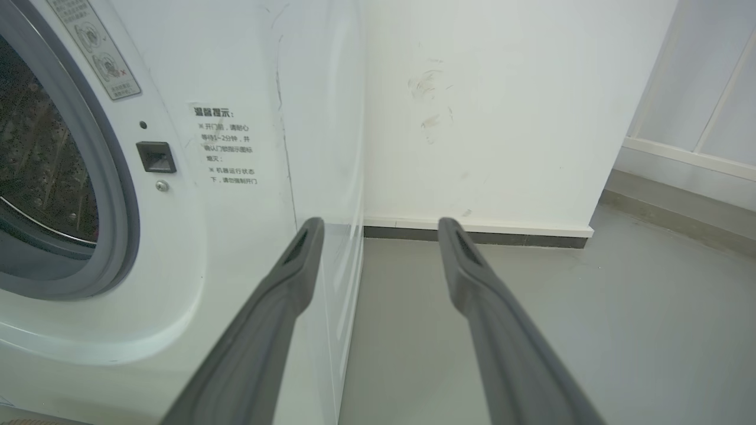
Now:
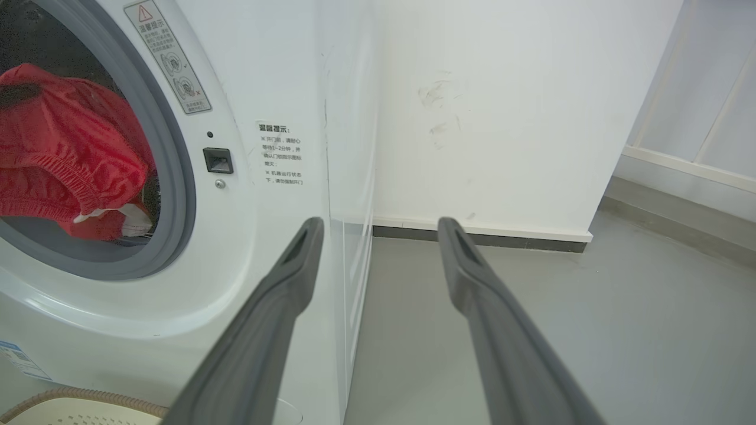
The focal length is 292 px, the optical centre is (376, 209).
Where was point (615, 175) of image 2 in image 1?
[615, 167]
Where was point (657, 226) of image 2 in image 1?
[657, 218]
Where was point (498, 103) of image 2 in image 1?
[492, 93]
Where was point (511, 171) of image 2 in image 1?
[508, 165]
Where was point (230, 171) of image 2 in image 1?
[172, 170]
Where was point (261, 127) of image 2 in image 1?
[197, 112]
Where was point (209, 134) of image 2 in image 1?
[142, 125]
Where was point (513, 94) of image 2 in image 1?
[508, 83]
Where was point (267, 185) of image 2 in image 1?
[213, 186]
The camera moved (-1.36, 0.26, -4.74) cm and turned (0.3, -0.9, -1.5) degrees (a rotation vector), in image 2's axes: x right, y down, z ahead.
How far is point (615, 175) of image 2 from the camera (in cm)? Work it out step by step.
In image 1: (615, 167)
Lens distortion: small
Corrected for the turn = (615, 167) rotated by (-0.3, 0.9, 1.5) degrees = (624, 174)
Shift in x = 624 - 615 = 9 px, too small to triangulate
Depth by eye ~ 133.4 cm
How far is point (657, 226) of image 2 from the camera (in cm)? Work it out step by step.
In image 1: (657, 218)
Lens distortion: too large to triangulate
Depth by eye ~ 108.7 cm
